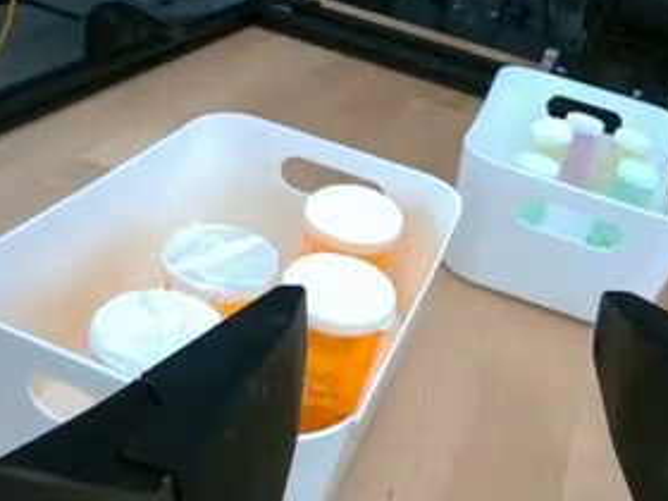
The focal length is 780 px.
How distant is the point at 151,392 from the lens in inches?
2.95

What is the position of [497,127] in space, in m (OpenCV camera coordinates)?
(0.122, -0.092, 0.565)

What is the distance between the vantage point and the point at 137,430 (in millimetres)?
68

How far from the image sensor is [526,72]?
1.869ft

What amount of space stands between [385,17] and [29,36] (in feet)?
8.388

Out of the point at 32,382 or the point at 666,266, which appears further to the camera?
the point at 666,266

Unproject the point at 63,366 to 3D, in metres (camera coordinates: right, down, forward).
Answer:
(-0.081, 0.034, 0.241)

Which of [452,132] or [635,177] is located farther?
[452,132]

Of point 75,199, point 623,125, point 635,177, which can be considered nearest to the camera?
point 75,199

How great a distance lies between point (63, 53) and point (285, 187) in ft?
9.346

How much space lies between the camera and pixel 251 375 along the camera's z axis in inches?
3.05

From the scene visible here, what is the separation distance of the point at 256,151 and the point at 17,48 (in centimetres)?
284.2

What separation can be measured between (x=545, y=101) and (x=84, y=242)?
14.97 inches

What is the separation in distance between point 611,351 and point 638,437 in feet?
0.038

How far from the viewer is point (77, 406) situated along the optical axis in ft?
0.829

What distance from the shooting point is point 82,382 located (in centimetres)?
24.1

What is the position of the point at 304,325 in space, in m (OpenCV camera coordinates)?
(-0.004, 0.009, 0.101)

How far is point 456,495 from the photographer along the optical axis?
32.9 centimetres

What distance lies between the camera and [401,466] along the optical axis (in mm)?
336

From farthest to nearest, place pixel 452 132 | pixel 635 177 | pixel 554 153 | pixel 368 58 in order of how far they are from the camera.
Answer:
1. pixel 368 58
2. pixel 452 132
3. pixel 554 153
4. pixel 635 177

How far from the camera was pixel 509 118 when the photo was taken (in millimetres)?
576

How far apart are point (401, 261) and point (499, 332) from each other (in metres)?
0.081

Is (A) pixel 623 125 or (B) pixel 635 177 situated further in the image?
(A) pixel 623 125
